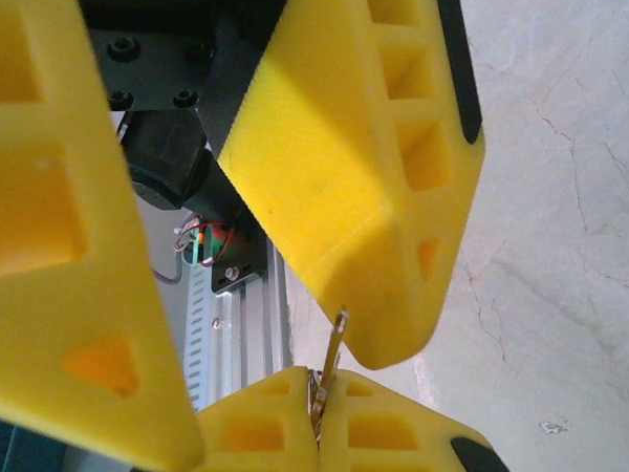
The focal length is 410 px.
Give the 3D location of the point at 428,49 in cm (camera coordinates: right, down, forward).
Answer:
(1.8, -2.9, 6.4)

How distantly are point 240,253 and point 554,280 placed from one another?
271 mm

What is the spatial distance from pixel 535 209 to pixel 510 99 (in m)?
0.089

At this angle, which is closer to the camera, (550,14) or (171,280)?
(550,14)

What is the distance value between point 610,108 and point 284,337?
0.272 m

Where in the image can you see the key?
[334,347]

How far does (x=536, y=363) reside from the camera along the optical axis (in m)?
0.216

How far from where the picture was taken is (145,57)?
0.291 ft

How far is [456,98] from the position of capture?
6.7cm

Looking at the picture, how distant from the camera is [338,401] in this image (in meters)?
0.075

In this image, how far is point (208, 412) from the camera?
72mm

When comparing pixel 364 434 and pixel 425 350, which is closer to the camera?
pixel 364 434

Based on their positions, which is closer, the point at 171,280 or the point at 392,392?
the point at 392,392

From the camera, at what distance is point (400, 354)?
0.202 ft

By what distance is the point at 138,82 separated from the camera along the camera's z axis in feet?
0.306

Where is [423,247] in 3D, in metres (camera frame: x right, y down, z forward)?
(0.016, 0.002, 0.062)

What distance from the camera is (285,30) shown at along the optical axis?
0.068 meters

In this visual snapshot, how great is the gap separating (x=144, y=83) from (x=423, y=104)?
0.066m
